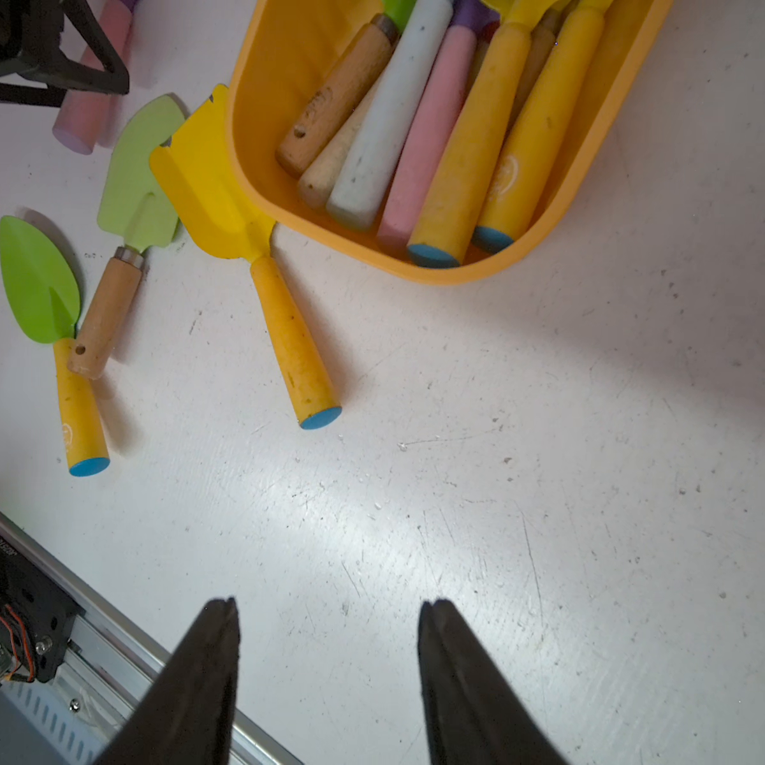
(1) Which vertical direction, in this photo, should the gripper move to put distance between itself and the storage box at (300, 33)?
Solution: down
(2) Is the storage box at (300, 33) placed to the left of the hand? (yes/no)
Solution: yes
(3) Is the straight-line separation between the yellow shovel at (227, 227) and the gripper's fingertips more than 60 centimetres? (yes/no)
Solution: no
